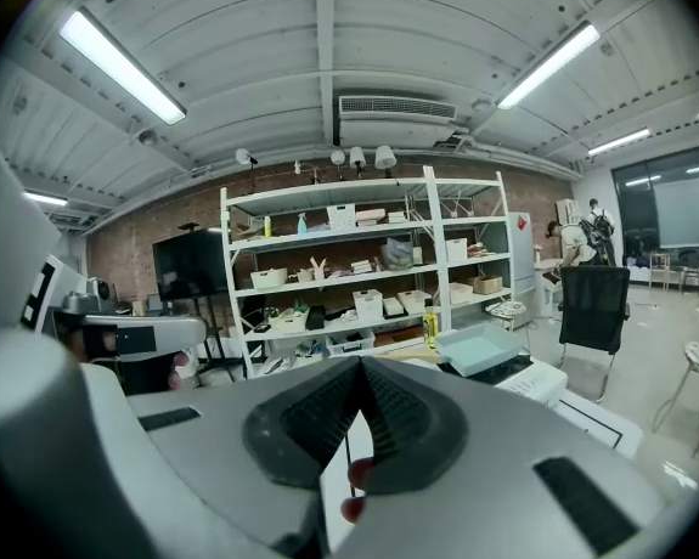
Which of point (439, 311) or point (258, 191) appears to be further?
point (258, 191)

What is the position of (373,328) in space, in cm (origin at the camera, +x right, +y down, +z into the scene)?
(30.3, 62.4, 227.0)

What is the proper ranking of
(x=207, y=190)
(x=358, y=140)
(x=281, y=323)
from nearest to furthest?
1. (x=281, y=323)
2. (x=358, y=140)
3. (x=207, y=190)

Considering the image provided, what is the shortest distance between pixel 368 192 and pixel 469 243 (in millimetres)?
1653

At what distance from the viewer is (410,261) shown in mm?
1563

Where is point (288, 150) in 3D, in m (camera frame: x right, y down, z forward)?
(-0.779, -1.601, 1.936)

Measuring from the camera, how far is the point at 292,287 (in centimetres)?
161.8

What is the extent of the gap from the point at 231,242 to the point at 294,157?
4.355 ft

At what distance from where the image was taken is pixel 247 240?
1.57 m

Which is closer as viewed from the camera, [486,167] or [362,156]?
[362,156]

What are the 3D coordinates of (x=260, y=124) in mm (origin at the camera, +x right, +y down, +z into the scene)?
(-1115, -1866, 1699)

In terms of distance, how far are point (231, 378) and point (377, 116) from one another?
3.26 metres

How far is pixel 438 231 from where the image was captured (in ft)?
5.27

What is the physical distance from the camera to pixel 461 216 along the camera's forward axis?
2.18 metres

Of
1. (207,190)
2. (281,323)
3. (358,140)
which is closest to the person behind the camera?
(281,323)

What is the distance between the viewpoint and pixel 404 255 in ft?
5.12

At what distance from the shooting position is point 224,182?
2.10 meters

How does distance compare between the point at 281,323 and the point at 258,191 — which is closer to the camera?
the point at 281,323

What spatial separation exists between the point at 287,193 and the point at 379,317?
141.8 centimetres

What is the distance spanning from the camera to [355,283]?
227.2 centimetres

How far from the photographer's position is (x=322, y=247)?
7.228 ft

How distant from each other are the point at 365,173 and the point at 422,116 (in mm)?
974

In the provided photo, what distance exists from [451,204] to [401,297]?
1.54 metres
